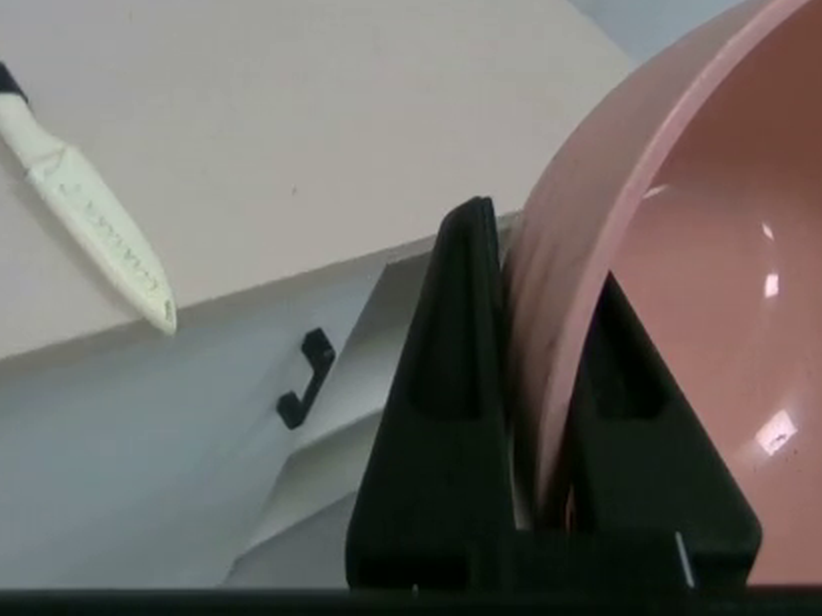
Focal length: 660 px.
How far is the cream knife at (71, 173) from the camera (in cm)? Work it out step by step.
Real span ≈ 2.8 cm
Edges: (41, 197), (88, 160)
Span in pixels = √((88 - 41)² + (197 - 160)²) = 60 px
Distance from the camera = focal length × real span / span in pixels = 660 × 2.8 / 60 = 30.8 cm
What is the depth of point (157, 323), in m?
0.285
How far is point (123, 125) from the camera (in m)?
0.361
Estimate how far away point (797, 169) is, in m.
0.158
